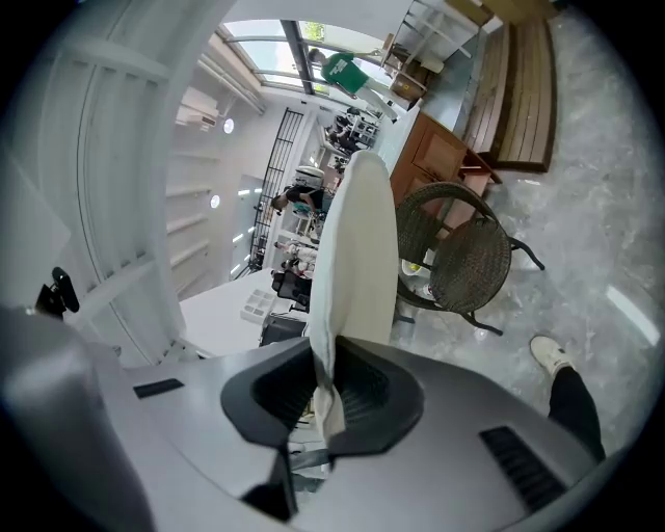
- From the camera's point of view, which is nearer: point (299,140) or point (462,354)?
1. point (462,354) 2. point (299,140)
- 1
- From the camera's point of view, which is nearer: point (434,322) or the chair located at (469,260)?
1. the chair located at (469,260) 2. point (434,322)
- 1
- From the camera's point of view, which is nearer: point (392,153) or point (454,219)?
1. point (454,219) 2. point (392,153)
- 2
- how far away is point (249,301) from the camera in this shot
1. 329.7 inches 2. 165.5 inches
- 2
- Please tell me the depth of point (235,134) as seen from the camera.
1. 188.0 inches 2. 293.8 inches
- 1
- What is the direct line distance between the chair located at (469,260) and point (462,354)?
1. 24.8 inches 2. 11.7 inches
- 1
